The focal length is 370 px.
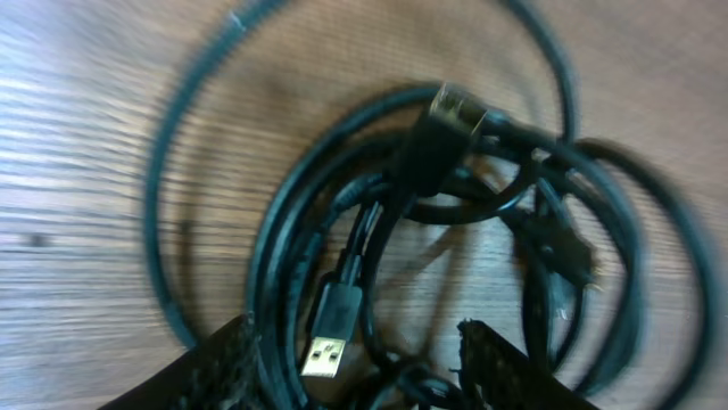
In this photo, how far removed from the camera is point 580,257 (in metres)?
0.112

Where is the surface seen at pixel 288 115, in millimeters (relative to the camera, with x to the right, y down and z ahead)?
(-24, -28, 116)

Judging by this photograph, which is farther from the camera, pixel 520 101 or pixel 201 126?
pixel 520 101

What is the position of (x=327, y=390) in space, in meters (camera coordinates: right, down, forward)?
(-0.014, 0.070, 0.140)

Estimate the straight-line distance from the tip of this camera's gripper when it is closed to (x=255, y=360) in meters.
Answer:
0.029

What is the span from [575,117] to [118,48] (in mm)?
173

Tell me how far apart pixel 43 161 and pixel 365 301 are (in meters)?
0.099

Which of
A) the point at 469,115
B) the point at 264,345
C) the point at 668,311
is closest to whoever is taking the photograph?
the point at 469,115

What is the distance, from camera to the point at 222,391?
0.076 meters

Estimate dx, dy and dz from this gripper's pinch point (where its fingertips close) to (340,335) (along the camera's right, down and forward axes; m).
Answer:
(-0.007, 0.007, 0.022)

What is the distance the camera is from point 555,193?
0.123 m

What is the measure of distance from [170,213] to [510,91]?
0.132m

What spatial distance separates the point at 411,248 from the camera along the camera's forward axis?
0.470 feet

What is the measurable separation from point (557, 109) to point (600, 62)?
0.032m

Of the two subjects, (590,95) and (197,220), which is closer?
(197,220)

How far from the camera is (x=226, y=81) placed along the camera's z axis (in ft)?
0.352

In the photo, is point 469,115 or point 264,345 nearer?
point 469,115

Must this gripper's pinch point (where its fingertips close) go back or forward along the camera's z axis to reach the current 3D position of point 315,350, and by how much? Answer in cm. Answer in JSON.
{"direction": "forward", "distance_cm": 2.0}

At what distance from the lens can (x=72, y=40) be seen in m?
0.092

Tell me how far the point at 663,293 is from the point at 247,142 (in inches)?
10.00

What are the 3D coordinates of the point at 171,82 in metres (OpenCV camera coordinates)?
(-0.054, -0.034, 0.102)

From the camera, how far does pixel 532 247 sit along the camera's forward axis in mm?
120

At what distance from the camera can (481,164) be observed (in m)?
0.149

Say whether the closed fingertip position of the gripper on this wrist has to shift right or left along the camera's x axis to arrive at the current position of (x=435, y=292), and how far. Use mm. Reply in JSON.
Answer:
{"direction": "right", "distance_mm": 30}

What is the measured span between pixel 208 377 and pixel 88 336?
62 millimetres

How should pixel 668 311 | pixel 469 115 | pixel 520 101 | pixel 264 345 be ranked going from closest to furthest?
1. pixel 469 115
2. pixel 264 345
3. pixel 520 101
4. pixel 668 311

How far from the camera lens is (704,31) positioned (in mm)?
191
